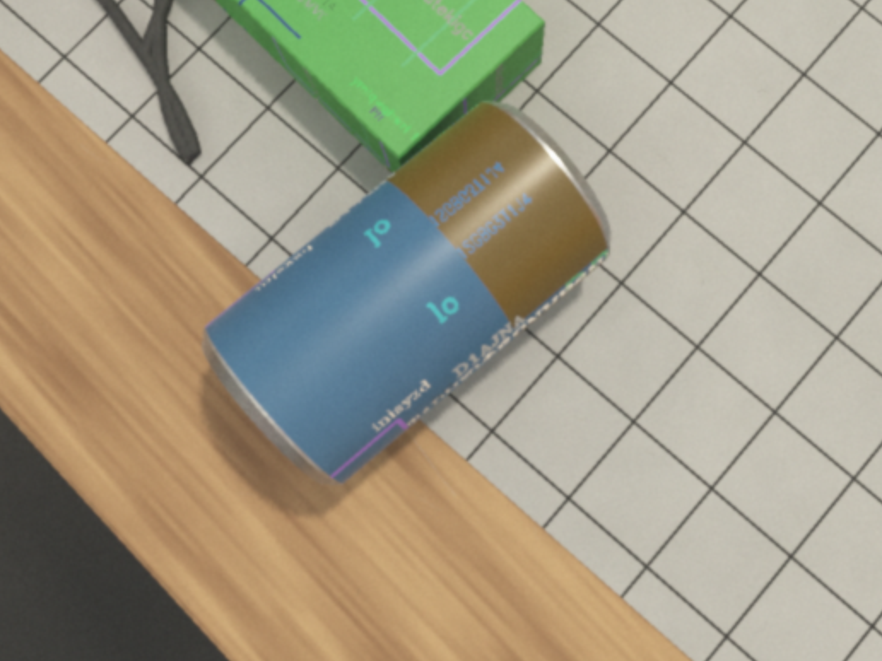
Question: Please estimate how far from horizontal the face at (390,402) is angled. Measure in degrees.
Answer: 53 deg

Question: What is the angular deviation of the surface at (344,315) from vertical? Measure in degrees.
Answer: 90 deg

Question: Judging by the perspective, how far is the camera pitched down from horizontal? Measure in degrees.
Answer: 80 deg

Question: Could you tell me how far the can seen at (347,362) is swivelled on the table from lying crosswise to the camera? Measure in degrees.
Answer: 40 deg

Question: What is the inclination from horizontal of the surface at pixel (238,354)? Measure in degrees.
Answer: 21 deg

